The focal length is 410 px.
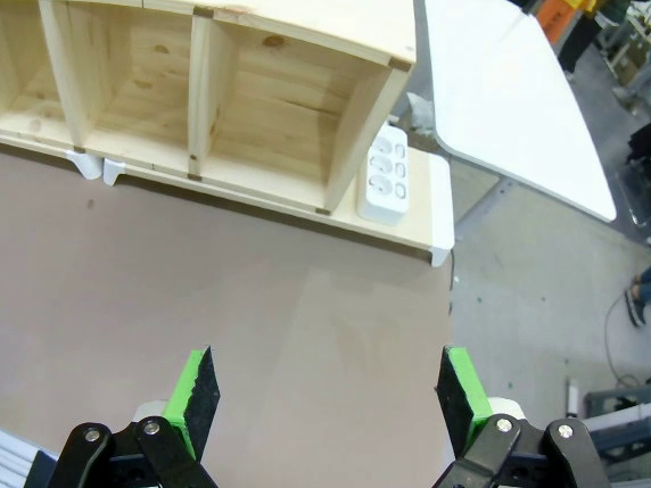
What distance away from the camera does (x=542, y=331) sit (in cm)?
182.2

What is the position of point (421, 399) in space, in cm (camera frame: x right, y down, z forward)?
(14.0, 22.6, 55.9)

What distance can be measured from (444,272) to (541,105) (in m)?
0.784

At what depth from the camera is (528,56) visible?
4.121ft

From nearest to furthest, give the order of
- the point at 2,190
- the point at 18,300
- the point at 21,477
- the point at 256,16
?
the point at 256,16
the point at 21,477
the point at 18,300
the point at 2,190

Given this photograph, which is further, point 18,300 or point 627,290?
point 627,290

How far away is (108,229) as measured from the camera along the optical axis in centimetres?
54.7

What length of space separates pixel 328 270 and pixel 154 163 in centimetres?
29.9

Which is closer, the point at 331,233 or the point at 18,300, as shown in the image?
the point at 18,300

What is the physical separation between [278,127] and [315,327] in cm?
31.0

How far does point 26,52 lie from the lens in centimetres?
50.9

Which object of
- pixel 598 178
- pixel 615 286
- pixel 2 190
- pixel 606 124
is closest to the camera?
pixel 2 190

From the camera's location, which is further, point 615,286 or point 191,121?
point 615,286

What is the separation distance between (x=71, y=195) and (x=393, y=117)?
1.861m

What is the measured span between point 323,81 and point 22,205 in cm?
51.4

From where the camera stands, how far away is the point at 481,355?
1.667 m

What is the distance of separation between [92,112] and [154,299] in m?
0.289

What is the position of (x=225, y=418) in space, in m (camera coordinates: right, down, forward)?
(-0.125, 0.219, 0.478)

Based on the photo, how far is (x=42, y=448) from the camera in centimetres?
38.3

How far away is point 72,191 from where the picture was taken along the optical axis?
55.5 centimetres

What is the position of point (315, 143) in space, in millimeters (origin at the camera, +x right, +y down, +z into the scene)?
(-15, -157, 634)

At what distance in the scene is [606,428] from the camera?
4.532ft

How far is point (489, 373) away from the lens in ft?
5.372
